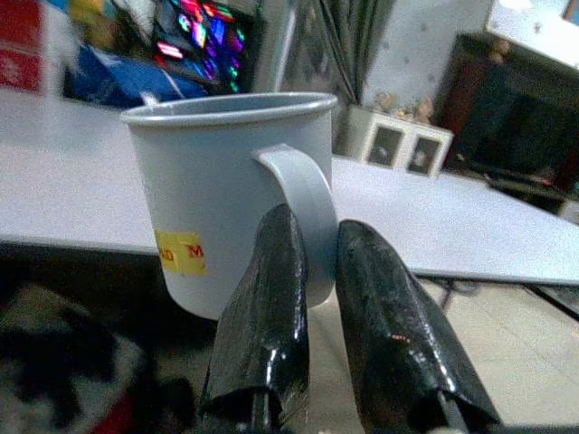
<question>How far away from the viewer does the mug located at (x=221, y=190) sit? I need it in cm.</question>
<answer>11.5 centimeters.</answer>
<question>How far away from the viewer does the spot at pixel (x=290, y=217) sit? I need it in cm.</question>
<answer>9.0 centimeters.</answer>
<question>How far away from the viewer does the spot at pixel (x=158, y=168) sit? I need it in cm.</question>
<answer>12.1 centimeters.</answer>
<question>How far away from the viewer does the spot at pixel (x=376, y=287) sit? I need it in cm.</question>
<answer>6.7 centimeters.</answer>
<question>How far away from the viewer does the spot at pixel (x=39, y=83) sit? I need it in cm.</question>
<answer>85.2 centimeters.</answer>
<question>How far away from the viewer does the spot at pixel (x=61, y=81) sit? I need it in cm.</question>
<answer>94.8 centimeters.</answer>
